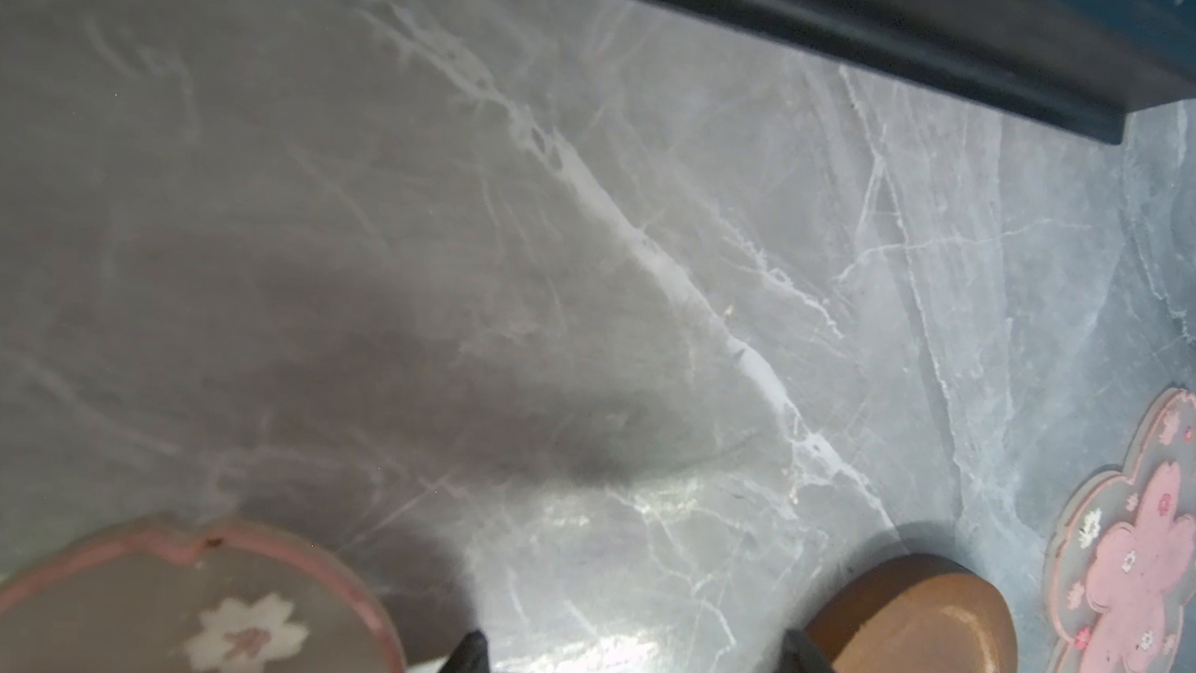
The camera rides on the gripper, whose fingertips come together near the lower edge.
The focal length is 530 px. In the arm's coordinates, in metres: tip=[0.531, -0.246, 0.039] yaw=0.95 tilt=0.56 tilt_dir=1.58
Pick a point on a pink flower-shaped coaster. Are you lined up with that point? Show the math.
Pink flower-shaped coaster: pixel (1137, 525)
Where the gripper would land: (588, 605)
Error right in the picture ≈ 0.252 m
Error up in the picture ≈ -0.035 m (measured parallel to the ground, though from here the point appears above the landing spot)
Picture right, in the arm's axes = (cos(yaw), sin(yaw)) = (cos(0.95), sin(0.95)) = (0.582, 0.813)
Picture up, in the arm's axes = (-sin(yaw), cos(yaw)) = (-0.813, 0.582)
Move = error right × picture right + error up × picture up = 0.252 × (0.582, 0.813) + (-0.035) × (-0.813, 0.582) = (0.175, 0.185) m
Target = tip + move = (0.531, -0.246) + (0.175, 0.185) = (0.706, -0.061) m
Distance to move = √(0.175² + 0.185²) = 0.255 m
Lined up (within 0.02 m)? 0.255 ≥ 0.02, so no
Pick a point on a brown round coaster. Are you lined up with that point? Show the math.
Brown round coaster: pixel (913, 634)
Where the gripper would land: (588, 605)
Error right in the picture ≈ 0.095 m
Error up in the picture ≈ -0.030 m
Picture right, in the arm's axes = (cos(yaw), sin(yaw)) = (cos(0.95), sin(0.95)) = (0.582, 0.813)
Picture up, in the arm's axes = (-sin(yaw), cos(yaw)) = (-0.813, 0.582)
Move = error right × picture right + error up × picture up = 0.095 × (0.582, 0.813) + (-0.030) × (-0.813, 0.582) = (0.080, 0.060) m
Target = tip + move = (0.531, -0.246) + (0.080, 0.060) = (0.611, -0.186) m
Distance to move = √(0.080² + 0.060²) = 0.100 m
Lined up (within 0.02 m)? 0.100 ≥ 0.02, so no
